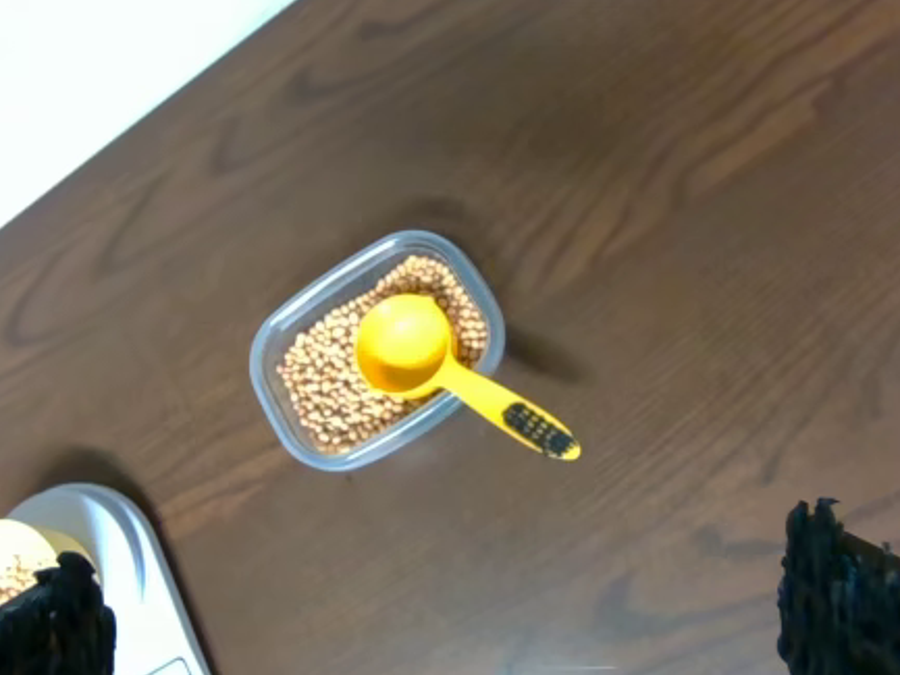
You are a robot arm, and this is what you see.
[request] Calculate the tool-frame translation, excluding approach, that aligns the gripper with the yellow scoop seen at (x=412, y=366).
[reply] It's 0.3 inches to the left and 4.4 inches down.
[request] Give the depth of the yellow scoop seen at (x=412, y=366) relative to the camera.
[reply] Its depth is about 17.0 inches.
